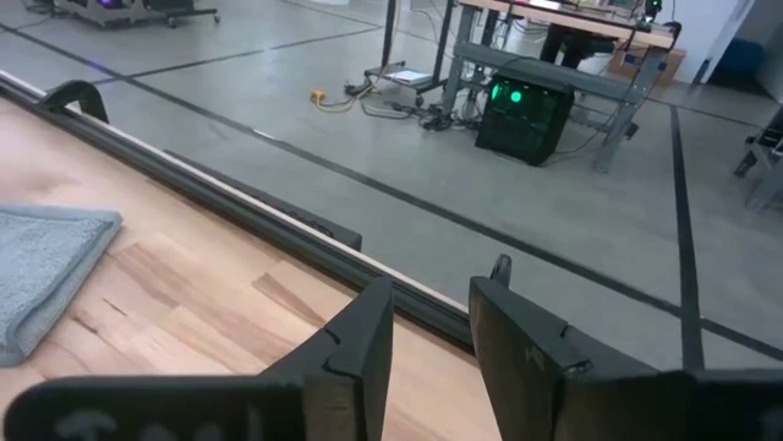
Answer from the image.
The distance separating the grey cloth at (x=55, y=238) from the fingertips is 36 cm.
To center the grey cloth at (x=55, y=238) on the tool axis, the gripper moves 29 cm to the left and 7 cm down.
